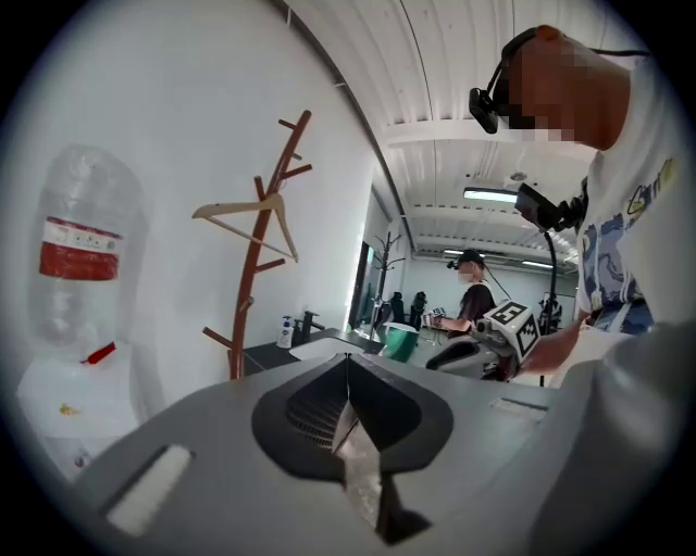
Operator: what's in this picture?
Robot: a fisheye view from a gripper in a white room, with a coat stand on the left and people wearing head-mounted gear on the right.
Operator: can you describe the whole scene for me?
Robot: it's a bright white room seen through a round fisheye lens, with the grey and black gripper filling the bottom. on the left there's a big clear water bottle upside down on a white base, next to a branching wooden stand. on the right someone in a white printed t-shirt stands close by, and another person in a dark top is further back.
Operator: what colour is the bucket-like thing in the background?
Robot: it's green.
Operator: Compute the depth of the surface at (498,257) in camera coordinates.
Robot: 354.8 centimeters.
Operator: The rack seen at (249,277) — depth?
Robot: 39.6 centimeters.
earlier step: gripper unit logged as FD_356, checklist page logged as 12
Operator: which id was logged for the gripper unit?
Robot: it was FD_356
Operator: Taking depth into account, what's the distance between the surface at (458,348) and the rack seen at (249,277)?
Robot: 49.5 centimeters.
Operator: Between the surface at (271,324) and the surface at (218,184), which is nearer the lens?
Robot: The surface at (218,184).
